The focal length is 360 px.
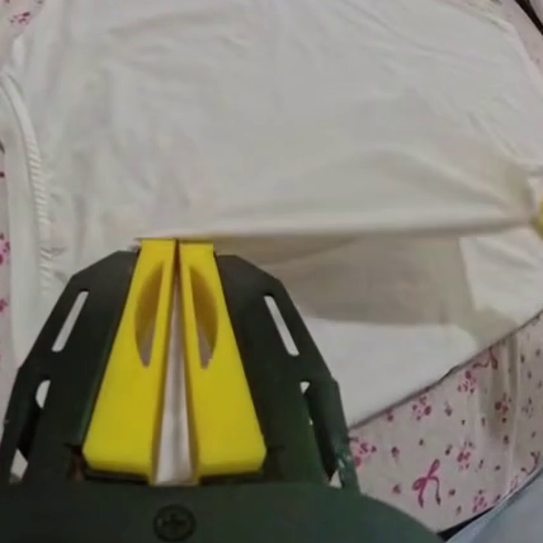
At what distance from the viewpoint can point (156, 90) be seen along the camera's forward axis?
18.3cm

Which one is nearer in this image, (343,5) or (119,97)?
(119,97)

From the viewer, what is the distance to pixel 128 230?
0.156 metres

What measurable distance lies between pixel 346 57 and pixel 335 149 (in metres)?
0.103

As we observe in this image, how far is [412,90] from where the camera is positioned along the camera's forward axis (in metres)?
0.277

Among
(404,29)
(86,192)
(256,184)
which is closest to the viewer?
(86,192)

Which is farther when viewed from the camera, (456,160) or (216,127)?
(456,160)

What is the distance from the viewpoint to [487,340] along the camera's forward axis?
22.5cm

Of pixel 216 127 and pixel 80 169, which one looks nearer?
pixel 80 169

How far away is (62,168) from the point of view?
5.91 inches

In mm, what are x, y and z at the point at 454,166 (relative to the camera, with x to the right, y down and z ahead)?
(148, -78, 263)

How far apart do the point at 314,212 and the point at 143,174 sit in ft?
0.304

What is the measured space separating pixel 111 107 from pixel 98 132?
0.062 feet

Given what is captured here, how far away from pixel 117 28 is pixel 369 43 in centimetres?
21.6

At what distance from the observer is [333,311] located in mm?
186

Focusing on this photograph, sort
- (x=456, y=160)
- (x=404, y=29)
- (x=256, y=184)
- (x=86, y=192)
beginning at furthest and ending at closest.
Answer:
(x=404, y=29), (x=456, y=160), (x=256, y=184), (x=86, y=192)

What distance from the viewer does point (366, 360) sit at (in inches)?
7.27

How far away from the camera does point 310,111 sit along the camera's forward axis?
0.727ft

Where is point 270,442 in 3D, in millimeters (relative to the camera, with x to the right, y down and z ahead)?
(1, 33, 67)

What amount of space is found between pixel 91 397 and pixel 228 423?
2.9cm

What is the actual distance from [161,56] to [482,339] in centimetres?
27.7

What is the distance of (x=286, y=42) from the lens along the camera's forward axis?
9.33 inches

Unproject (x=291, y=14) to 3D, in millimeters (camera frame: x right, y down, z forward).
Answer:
(28, -210, 253)
